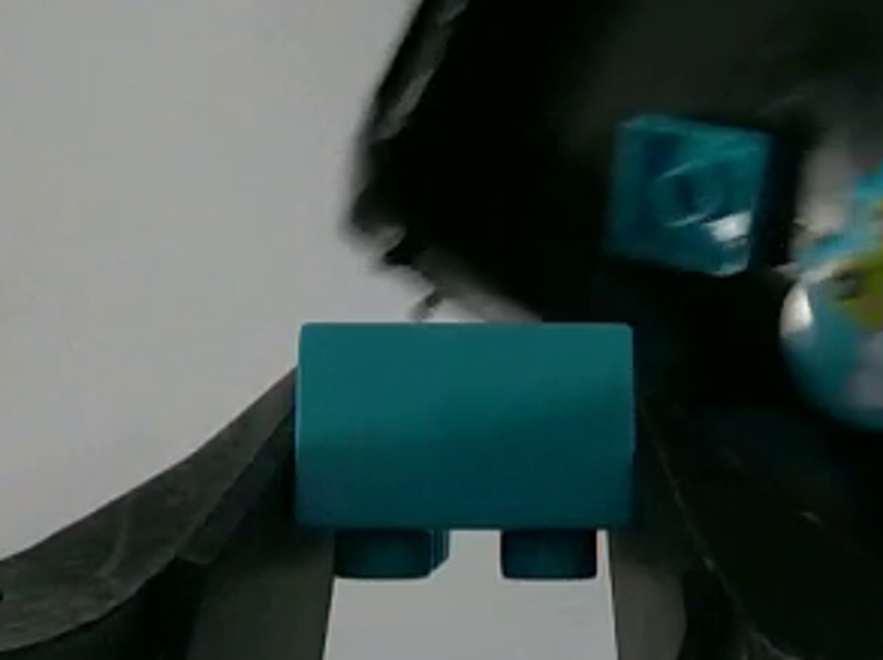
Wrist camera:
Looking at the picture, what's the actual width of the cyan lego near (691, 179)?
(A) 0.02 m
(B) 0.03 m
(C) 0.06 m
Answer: (B) 0.03 m
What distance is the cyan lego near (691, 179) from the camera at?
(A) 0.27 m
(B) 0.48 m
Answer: (A) 0.27 m
